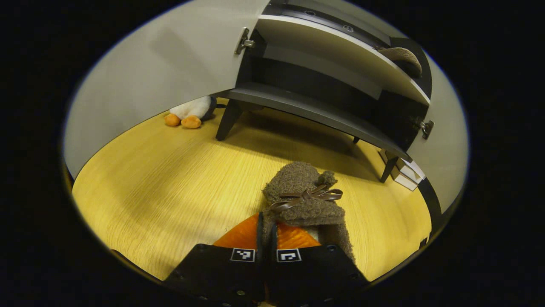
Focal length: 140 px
Query: farther from camera: point (213, 183) than the shoe cabinet near (315, 85)? Write 1 for yes and 0 for no.
Result: 0
Query: At which pixel can you see a pale wood-grain floor, and how far away, in centimeters?
Result: (170, 183), 16 cm
Query: Which object has the greater depth, the white plush toy or point (286, 176)?
Result: white plush toy
